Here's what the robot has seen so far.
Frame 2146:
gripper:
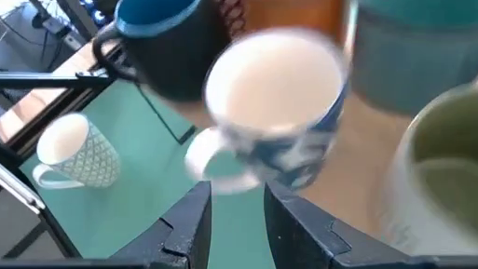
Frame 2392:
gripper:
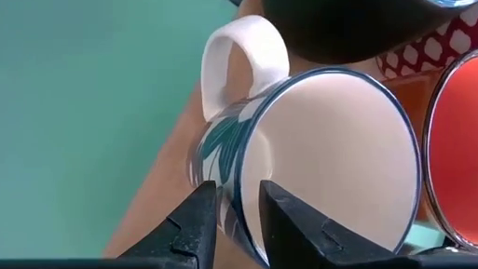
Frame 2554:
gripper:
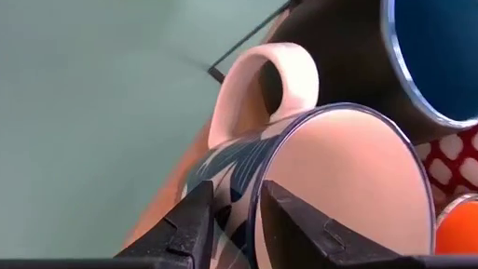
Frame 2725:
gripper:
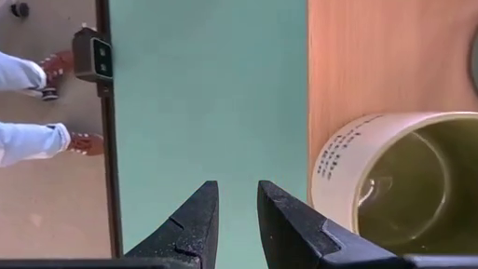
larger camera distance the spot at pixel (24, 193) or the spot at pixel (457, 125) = the spot at pixel (24, 193)
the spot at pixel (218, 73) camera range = 37.3 cm
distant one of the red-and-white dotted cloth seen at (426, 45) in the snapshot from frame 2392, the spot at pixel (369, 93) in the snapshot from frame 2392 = the red-and-white dotted cloth seen at (426, 45) in the snapshot from frame 2392
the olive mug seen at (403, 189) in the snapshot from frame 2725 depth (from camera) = 22.7 cm
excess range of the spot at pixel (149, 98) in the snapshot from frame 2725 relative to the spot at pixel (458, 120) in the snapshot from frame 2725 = 22.9 cm
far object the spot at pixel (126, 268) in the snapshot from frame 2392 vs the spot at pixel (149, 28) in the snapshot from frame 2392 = the spot at pixel (149, 28) in the snapshot from frame 2392
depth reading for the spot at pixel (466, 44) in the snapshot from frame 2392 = 20.2 cm
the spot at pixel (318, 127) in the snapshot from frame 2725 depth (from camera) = 22.9 cm
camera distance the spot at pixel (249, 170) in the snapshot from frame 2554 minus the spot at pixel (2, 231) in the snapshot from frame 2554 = -14.9 cm
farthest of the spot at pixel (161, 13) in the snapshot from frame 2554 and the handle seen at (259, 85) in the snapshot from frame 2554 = the spot at pixel (161, 13) in the snapshot from frame 2554
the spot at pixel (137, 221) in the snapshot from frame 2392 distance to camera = 18.5 cm
